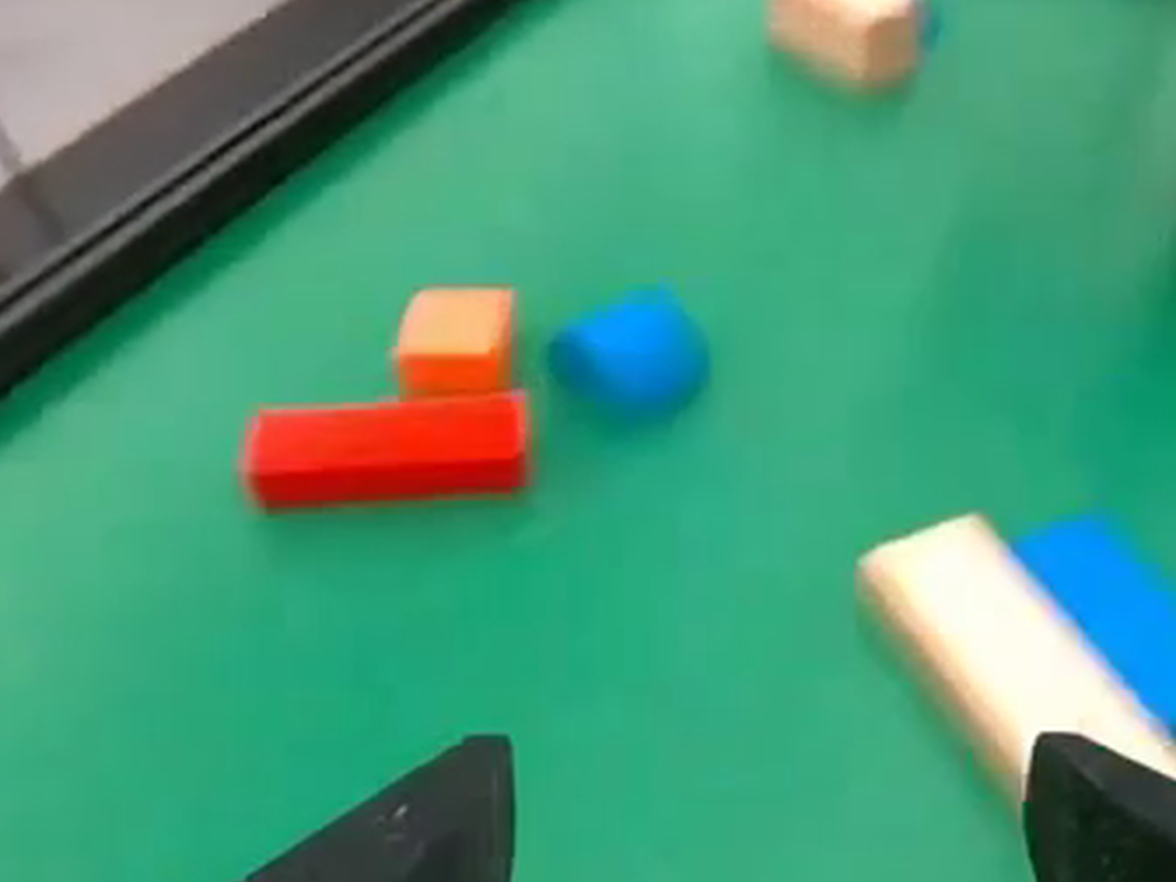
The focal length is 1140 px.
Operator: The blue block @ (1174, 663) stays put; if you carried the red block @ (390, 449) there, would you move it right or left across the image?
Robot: right
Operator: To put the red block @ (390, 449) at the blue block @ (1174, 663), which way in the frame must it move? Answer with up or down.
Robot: down
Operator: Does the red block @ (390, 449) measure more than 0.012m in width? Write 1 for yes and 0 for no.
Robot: 1
